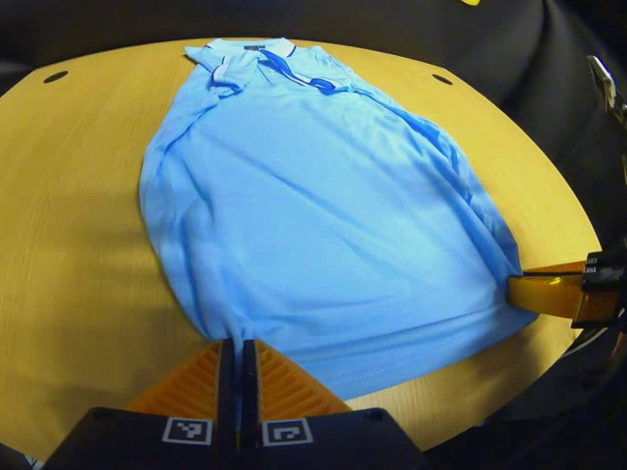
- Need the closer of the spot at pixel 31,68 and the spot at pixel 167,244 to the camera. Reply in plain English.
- The spot at pixel 167,244 is the nearer one.
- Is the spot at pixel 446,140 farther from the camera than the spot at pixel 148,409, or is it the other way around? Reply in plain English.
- Probably the spot at pixel 446,140.
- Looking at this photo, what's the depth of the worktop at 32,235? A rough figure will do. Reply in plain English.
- Maybe 0.13 m.
